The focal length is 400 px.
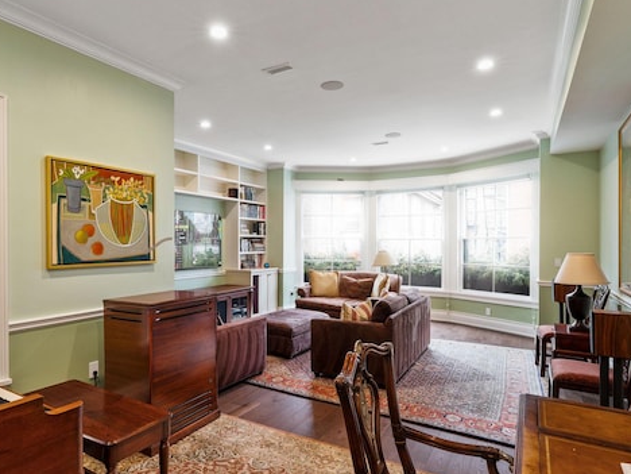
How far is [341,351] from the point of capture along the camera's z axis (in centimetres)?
395

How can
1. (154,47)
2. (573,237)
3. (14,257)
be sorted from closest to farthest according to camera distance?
(14,257), (154,47), (573,237)

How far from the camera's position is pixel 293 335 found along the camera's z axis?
4.77 meters

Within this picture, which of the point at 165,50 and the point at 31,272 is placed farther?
the point at 165,50

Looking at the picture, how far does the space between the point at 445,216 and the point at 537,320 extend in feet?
7.49

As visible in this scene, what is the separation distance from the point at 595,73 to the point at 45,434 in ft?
11.9

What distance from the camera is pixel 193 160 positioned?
6.05 meters

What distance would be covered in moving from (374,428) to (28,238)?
2393 millimetres

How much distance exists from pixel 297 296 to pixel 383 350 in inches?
225

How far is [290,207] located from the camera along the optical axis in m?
7.59

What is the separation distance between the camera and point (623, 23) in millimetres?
2242

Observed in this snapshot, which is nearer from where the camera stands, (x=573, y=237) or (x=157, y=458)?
(x=157, y=458)

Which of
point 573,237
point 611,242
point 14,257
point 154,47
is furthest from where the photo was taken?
point 573,237

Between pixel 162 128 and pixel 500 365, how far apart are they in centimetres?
438

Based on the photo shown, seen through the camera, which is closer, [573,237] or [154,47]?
[154,47]

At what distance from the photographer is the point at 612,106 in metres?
3.53

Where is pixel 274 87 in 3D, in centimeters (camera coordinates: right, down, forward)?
(-41, -141, 379)

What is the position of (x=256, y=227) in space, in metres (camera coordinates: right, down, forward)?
(-1.13, -0.17, 7.43)

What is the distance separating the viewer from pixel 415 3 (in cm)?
253

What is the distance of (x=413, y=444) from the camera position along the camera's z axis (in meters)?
2.78

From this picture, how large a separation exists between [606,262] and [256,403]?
416 cm

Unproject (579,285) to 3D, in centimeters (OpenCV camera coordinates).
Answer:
(230, 44, 371)

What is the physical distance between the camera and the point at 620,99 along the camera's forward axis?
3.37m
